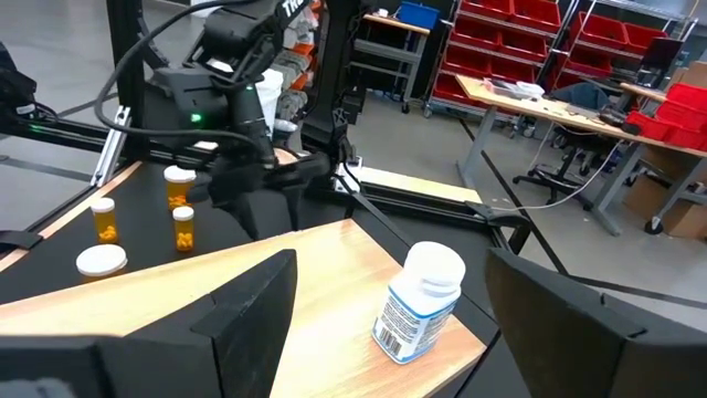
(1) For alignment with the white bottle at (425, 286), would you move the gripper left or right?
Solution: Right.
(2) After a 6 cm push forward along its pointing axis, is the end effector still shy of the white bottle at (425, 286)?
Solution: Yes.
